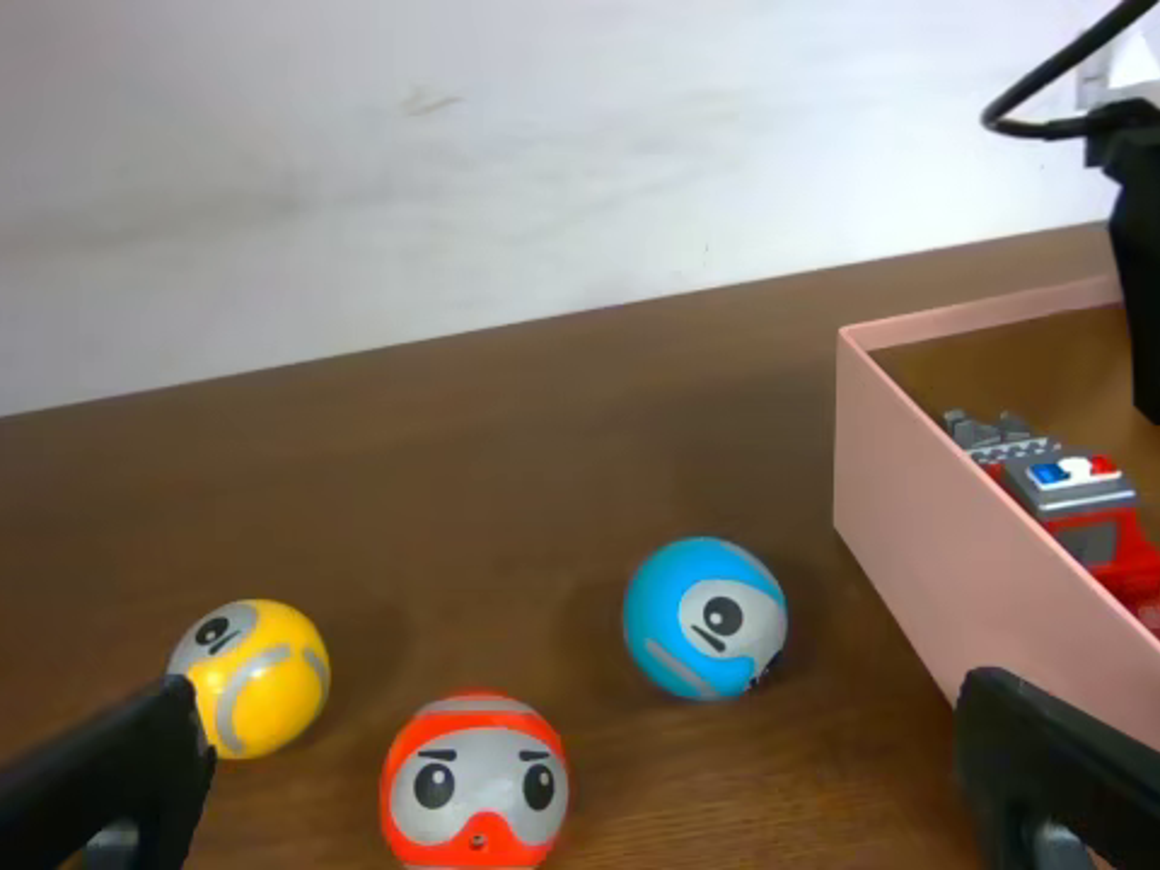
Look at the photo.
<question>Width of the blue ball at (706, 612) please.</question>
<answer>Maybe 5.6 cm.</answer>
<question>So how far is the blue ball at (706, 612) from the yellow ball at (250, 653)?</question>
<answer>It comes to 16.2 cm.</answer>
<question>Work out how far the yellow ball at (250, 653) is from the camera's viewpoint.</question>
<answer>27.8 cm, roughly.</answer>
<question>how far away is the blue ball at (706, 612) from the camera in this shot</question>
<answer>Maybe 26.4 cm.</answer>
